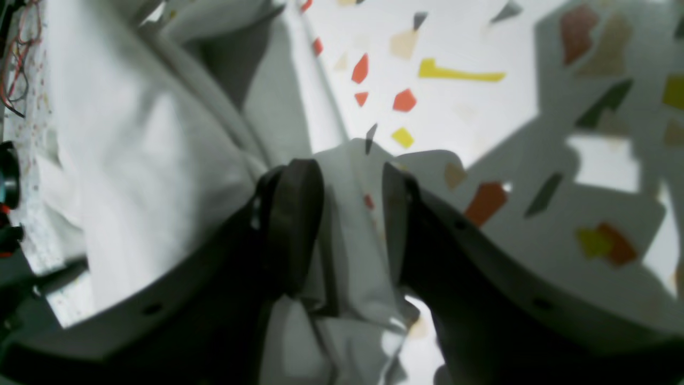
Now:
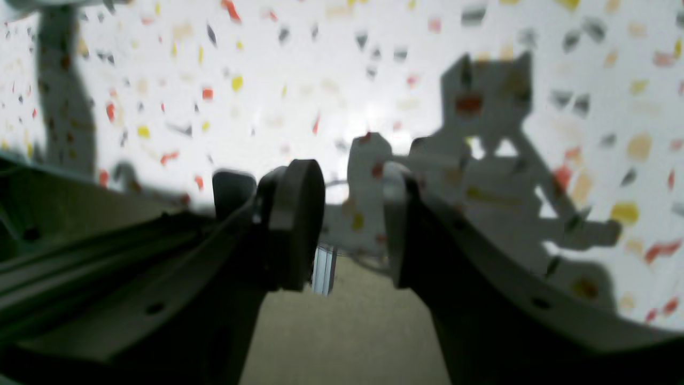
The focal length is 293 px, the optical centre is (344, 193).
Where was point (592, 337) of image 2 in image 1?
on the gripper
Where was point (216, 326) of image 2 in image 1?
on the gripper
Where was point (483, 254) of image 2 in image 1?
on the gripper
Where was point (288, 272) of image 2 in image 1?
on the gripper
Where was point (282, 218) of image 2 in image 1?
on the gripper
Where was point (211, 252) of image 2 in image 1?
on the gripper
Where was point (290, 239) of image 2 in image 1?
on the gripper
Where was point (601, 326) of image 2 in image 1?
on the gripper
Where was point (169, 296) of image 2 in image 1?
on the gripper
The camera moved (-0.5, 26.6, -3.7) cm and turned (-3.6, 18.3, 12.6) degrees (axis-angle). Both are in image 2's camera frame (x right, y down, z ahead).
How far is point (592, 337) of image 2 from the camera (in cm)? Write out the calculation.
Match in image 1: it moves with the camera, so can't triangulate
Depth by eye: about 4.4 cm
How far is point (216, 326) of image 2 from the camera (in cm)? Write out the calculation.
Match in image 1: it moves with the camera, so can't triangulate
Depth by eye: about 6.6 cm
